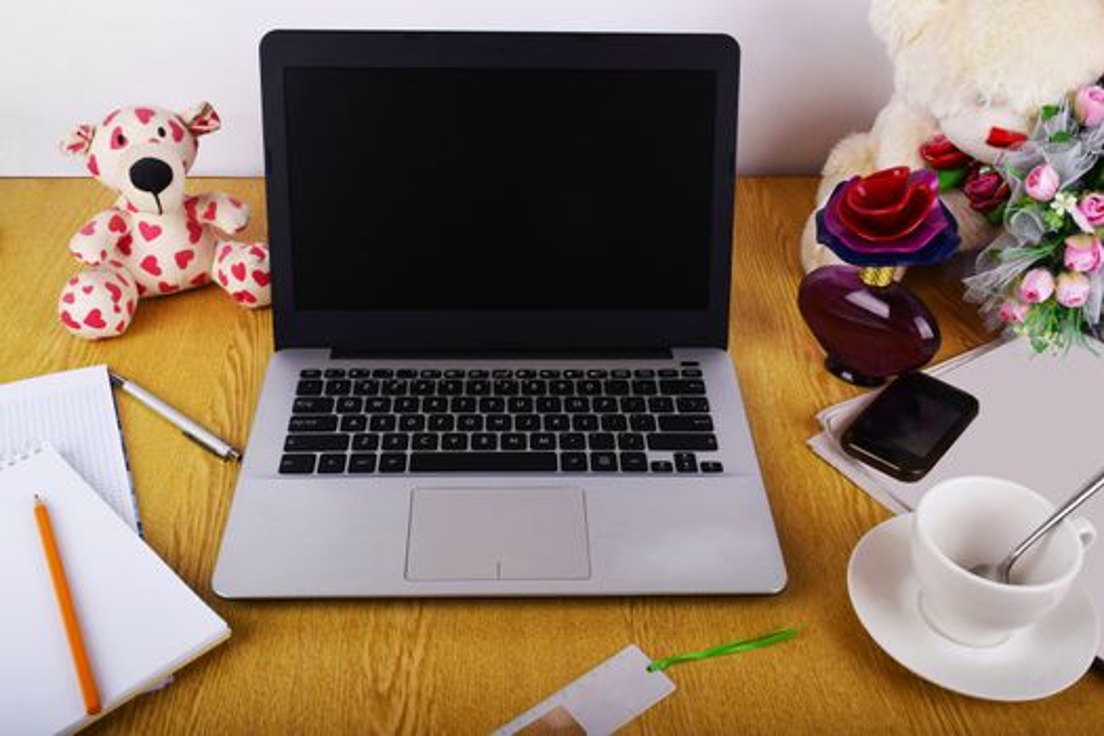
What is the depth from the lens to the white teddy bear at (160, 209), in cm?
86.5
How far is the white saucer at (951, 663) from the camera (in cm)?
59.7
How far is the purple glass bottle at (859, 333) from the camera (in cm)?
79.6
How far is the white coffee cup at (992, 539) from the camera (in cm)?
58.4
